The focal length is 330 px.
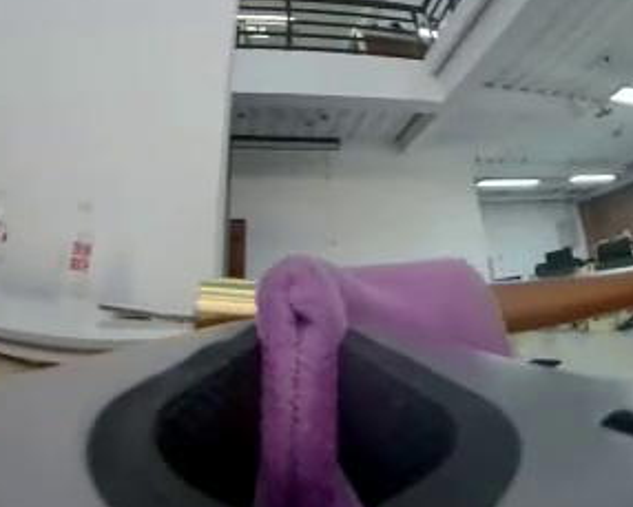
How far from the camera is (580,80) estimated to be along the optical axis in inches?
101.65

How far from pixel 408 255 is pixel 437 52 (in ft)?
6.930

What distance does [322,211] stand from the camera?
3.552m

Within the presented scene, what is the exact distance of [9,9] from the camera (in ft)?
2.295

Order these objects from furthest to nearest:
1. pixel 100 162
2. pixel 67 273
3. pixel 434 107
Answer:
1. pixel 434 107
2. pixel 100 162
3. pixel 67 273

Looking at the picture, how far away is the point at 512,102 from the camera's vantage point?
278.3 centimetres

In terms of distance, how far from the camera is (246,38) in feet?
8.602

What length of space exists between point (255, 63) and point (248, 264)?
6.400 feet

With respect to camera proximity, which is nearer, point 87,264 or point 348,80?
point 87,264

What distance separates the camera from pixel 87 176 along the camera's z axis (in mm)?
728

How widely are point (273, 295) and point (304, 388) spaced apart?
0.032 m

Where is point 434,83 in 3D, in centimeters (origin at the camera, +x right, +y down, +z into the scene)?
(106.8, -143.5, 257.2)

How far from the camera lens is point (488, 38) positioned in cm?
189.6

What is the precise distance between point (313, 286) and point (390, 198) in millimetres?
3747

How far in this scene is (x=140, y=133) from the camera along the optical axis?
766 mm

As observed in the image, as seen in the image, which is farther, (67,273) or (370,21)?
(370,21)

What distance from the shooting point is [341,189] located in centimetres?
360.7

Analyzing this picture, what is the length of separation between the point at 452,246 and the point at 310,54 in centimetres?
262.8

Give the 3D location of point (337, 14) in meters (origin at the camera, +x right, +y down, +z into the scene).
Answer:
(0.244, -2.296, 2.689)

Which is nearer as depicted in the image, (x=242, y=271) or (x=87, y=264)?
(x=87, y=264)

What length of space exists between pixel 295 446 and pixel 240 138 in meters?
3.053

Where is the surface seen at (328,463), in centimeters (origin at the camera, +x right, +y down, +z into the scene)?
(0.5, 7.5, 11.5)

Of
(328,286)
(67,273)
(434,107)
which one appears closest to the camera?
(328,286)
